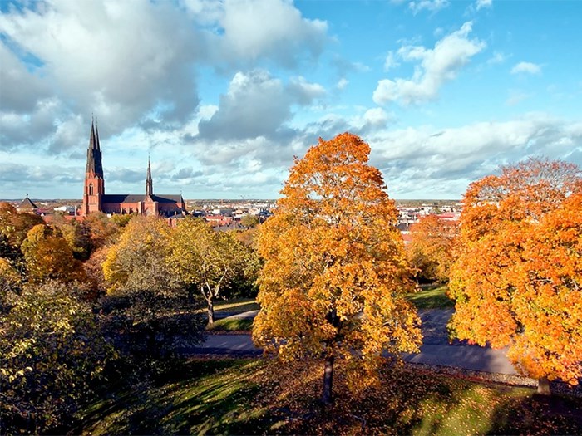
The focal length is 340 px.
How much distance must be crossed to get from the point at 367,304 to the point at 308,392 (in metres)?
4.78

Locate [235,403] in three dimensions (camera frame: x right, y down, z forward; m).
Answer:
(-1.96, 6.57, 12.02)

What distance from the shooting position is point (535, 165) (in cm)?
1464

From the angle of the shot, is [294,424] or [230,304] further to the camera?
[230,304]

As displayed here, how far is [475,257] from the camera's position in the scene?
11.8m

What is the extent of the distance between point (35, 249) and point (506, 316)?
32085 millimetres

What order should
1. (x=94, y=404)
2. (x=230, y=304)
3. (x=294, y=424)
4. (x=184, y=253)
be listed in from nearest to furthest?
(x=294, y=424), (x=94, y=404), (x=184, y=253), (x=230, y=304)

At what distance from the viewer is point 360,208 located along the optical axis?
10.5 m

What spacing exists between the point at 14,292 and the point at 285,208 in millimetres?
8346

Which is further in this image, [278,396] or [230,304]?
[230,304]

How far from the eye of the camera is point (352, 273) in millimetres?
10109

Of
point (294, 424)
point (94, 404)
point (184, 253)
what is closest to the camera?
point (294, 424)

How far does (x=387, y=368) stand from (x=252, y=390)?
18.4 feet

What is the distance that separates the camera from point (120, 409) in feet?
39.5

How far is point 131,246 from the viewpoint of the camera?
26250 millimetres

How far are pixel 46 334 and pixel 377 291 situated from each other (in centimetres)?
840

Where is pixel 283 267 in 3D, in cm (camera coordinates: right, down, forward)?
(-26, 162, 1100)

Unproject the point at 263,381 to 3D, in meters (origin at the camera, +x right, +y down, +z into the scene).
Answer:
(-1.12, 6.56, 13.59)

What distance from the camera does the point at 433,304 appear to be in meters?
26.6

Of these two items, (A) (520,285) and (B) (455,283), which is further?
(B) (455,283)

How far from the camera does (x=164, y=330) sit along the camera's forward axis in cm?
1453

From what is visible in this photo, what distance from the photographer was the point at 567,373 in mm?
10039

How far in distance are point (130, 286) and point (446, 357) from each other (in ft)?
51.1
